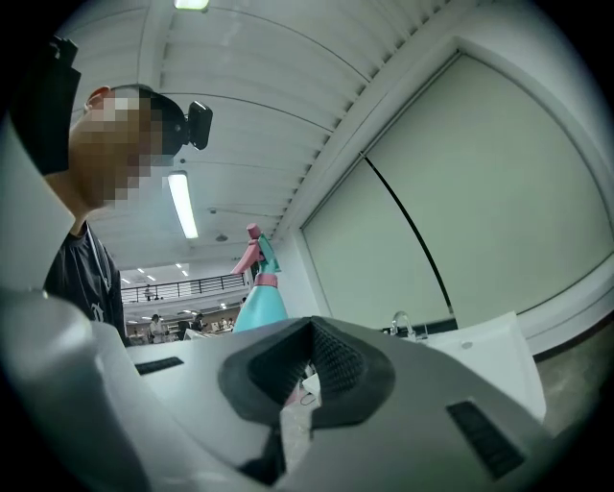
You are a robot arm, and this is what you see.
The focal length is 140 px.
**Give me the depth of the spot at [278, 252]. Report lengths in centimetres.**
About 365.8 cm.

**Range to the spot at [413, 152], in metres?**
About 1.183 m.

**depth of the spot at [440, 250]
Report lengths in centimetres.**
About 110.4 cm.

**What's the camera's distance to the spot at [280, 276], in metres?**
About 3.696 m.

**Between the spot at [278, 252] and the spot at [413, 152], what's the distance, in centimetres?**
About 332.4 cm.

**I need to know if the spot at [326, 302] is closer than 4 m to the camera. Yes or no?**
Yes.

